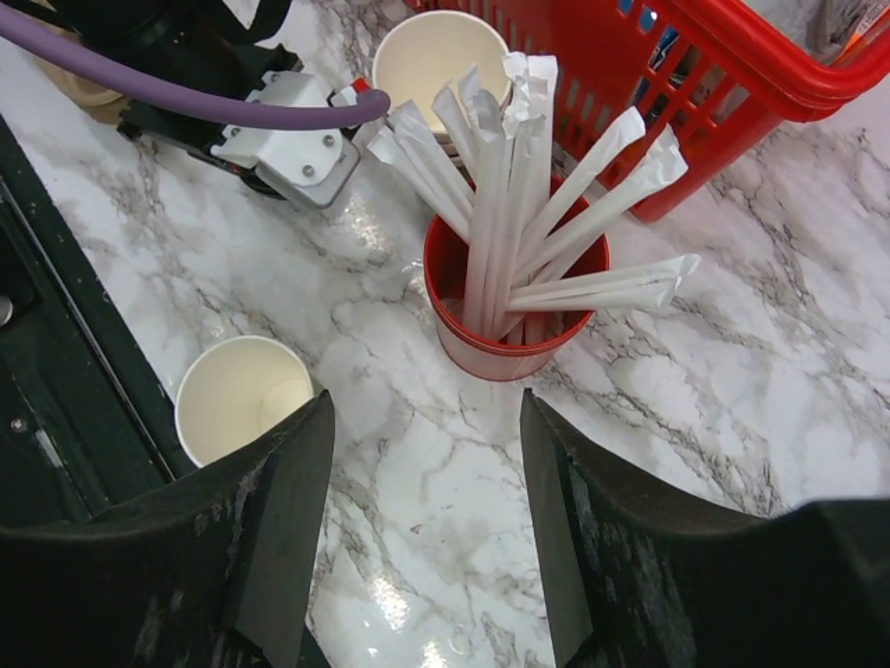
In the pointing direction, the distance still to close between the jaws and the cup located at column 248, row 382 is 152 mm.
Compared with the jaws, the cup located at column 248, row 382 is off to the left.
